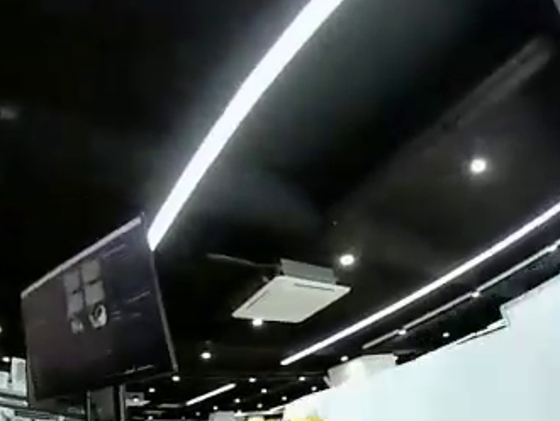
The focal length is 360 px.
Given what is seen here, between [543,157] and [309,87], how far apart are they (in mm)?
2507

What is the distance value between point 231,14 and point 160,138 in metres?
0.97

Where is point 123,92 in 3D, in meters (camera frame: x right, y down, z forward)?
(-0.961, -0.760, 1.990)

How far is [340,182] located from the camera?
2.90 metres

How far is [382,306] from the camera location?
4595 mm

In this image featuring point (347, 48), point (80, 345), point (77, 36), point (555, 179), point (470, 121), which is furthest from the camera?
point (555, 179)

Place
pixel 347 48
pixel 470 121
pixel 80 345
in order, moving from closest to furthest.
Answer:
pixel 80 345
pixel 347 48
pixel 470 121

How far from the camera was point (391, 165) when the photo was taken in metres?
2.83

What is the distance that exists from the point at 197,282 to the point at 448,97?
9.721ft

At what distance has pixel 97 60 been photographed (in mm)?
1787

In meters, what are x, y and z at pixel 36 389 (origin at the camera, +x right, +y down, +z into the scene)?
(-0.741, 0.506, 0.787)

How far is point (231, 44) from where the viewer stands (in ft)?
6.29

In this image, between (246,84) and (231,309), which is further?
(231,309)

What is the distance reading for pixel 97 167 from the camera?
7.717 ft

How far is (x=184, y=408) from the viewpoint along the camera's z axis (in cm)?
496.6

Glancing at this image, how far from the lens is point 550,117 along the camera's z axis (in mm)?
2481

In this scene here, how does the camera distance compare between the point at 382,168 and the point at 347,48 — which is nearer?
the point at 347,48

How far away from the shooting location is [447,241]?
372.5cm

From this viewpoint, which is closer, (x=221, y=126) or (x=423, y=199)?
(x=221, y=126)

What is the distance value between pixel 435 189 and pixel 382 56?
4.801ft

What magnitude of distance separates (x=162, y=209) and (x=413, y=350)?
4.96 meters

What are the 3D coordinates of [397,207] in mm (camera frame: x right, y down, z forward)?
(1099, -42, 3221)

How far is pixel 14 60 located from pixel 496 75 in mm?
3255
